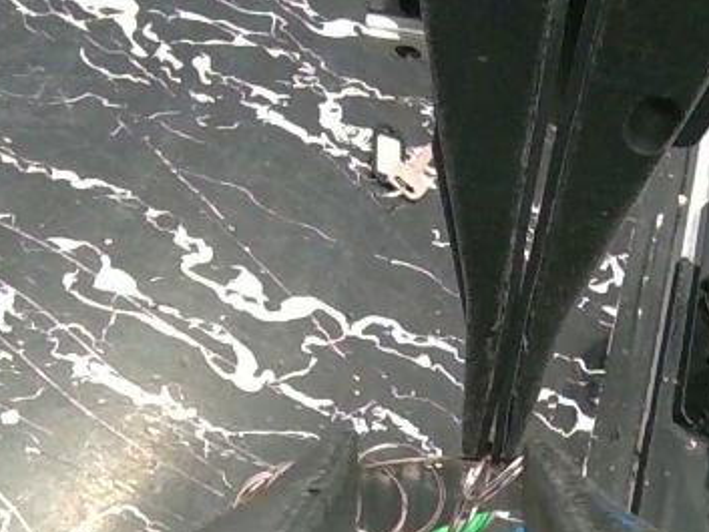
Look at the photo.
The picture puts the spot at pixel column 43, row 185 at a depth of 40.9 cm.
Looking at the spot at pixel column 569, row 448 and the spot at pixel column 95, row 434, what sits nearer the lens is the spot at pixel column 95, row 434.
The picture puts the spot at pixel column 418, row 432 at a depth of 38.7 cm.
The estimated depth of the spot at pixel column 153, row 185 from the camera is 42.8 cm.
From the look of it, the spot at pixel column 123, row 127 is 44.3 cm from the camera.
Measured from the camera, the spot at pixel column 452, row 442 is 38.9 cm away.
